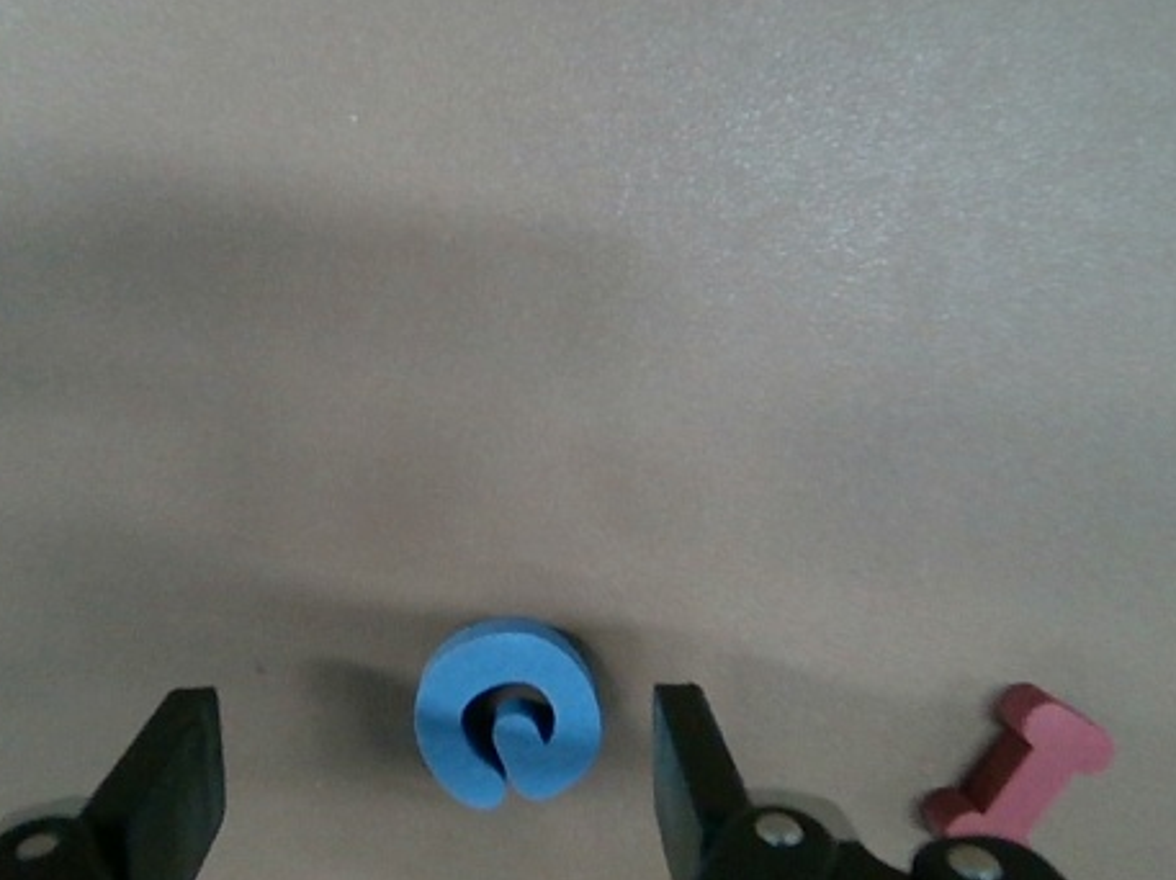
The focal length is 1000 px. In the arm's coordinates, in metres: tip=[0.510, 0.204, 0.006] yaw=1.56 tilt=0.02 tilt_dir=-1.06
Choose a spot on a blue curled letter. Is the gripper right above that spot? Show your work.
Blue curled letter: pixel (508, 711)
Where the gripper would land: (438, 710)
Offset right in the image ~ 0.012 m
Offset up in the image ~ -0.001 m
Image right, in the arm's axes = (cos(yaw), sin(yaw)) = (cos(1.56), sin(1.56)) = (0.011, 1.000)
Image up, in the arm's axes = (-sin(yaw), cos(yaw)) = (-1.000, 0.011)
Move = offset right * image right + offset up * image up = 0.012 * (0.011, 1.000) + (-0.001) * (-1.000, 0.011) = (0.001, 0.012) m
New position = tip + move = (0.510, 0.204) + (0.001, 0.012) = (0.511, 0.216) m
Length of the move = sqrt(0.001**2 + 0.012**2) = 0.012 m
Lined up (within 0.02 m)? 0.012 < 0.02, so yes
